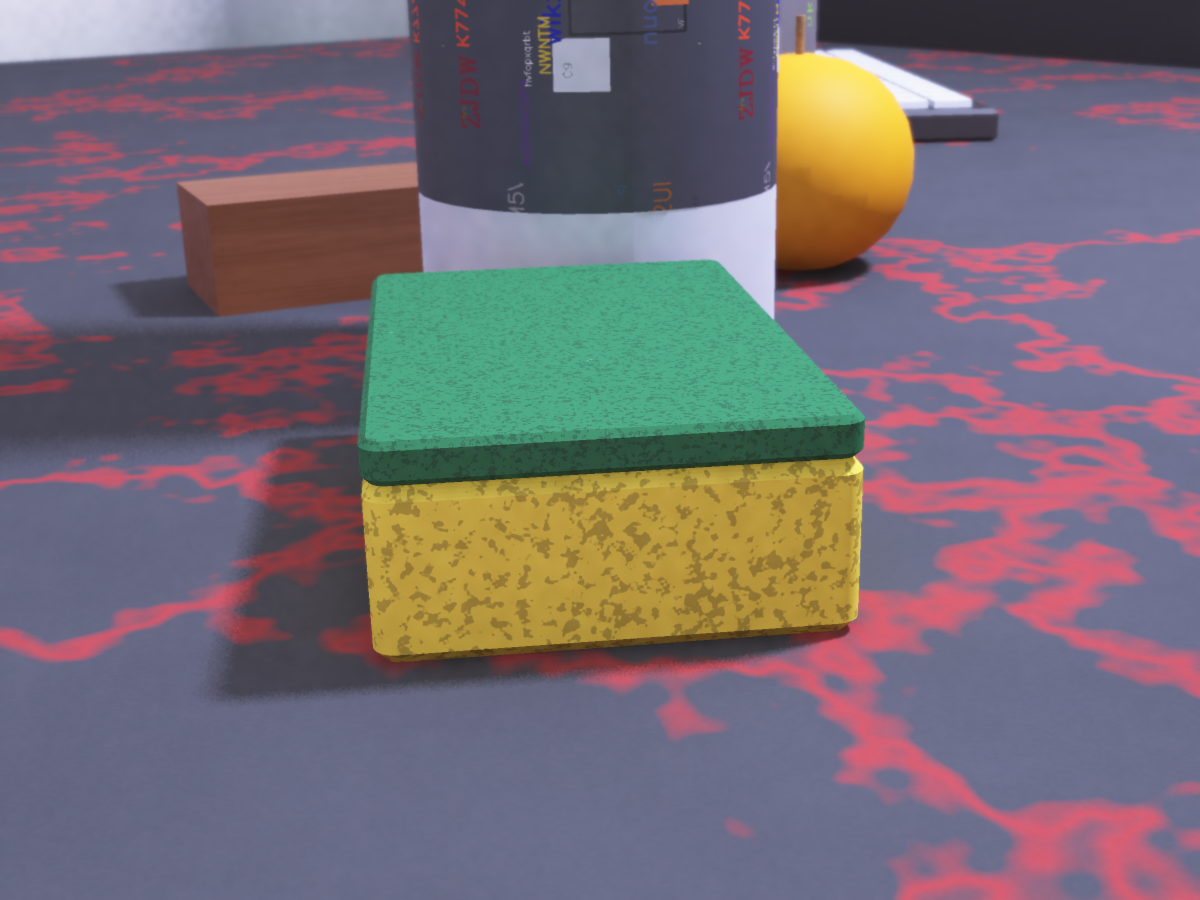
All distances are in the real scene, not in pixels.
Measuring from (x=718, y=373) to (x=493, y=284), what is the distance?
0.070m

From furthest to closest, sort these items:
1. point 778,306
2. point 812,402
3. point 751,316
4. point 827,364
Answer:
point 778,306 > point 827,364 > point 751,316 > point 812,402

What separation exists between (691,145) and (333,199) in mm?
132

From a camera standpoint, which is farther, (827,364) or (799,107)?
(799,107)

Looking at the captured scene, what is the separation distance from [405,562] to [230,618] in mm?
36

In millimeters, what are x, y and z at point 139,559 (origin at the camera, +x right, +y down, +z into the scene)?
(-72, 17, 238)

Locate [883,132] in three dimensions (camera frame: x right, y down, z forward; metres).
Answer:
(0.073, -0.082, 0.397)

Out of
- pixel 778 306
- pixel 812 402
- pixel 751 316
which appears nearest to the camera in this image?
pixel 812 402

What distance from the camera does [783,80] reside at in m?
0.397

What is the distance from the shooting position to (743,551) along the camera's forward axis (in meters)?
0.202

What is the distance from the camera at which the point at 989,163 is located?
1.980 ft

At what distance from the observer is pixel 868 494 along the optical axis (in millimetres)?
259

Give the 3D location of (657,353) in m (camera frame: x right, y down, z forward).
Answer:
(0.009, -0.014, 0.228)

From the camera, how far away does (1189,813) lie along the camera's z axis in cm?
16.5

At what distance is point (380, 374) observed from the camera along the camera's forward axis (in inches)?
8.69

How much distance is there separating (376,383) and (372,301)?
54mm

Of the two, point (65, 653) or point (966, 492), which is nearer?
point (65, 653)

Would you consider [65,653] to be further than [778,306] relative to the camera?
No

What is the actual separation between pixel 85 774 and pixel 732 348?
0.358 feet

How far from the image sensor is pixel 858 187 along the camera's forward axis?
1.296 feet

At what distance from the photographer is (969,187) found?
0.551 metres

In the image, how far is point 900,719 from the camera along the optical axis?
186 millimetres

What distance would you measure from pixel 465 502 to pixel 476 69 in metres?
0.123
